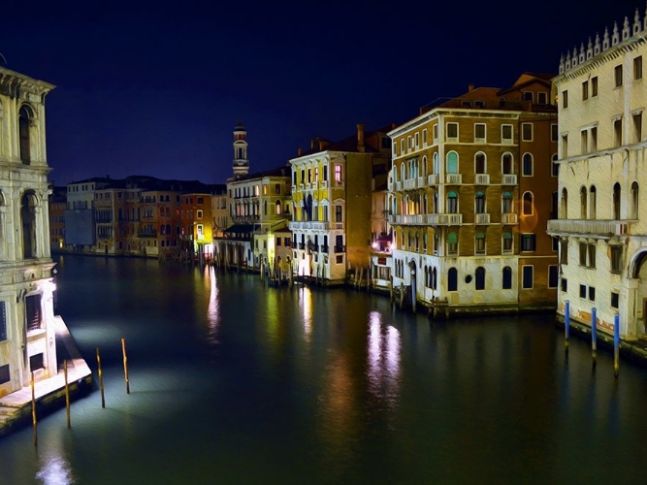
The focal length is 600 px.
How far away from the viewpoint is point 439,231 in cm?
3097

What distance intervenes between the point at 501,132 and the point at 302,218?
22.6 m

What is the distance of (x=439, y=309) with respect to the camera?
30.9 metres

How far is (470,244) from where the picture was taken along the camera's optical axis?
30.9 m

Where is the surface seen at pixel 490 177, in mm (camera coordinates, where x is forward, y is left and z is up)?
(31005, -8666, 3351)

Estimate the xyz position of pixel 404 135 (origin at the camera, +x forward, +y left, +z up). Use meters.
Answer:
(36.28, -4.94, 6.49)

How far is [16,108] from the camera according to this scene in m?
16.7

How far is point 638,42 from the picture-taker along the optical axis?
2059 centimetres

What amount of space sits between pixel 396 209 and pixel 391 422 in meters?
23.3

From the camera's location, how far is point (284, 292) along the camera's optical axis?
44.3 meters

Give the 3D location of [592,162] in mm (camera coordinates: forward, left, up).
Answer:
(24080, -10878, 3240)

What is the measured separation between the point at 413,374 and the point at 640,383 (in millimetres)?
7268

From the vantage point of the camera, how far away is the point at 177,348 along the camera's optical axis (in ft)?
85.6

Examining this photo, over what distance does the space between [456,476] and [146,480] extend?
677cm

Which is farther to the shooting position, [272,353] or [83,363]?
[272,353]

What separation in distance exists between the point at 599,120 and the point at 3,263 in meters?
21.4

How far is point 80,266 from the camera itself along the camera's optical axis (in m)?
69.8

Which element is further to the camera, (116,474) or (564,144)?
(564,144)

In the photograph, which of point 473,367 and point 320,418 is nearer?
point 320,418

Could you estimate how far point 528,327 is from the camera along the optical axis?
2828 cm

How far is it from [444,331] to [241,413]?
13533 mm

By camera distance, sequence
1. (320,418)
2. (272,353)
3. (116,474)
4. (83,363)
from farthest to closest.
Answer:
1. (272,353)
2. (83,363)
3. (320,418)
4. (116,474)

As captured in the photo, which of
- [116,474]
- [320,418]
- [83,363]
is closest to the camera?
[116,474]
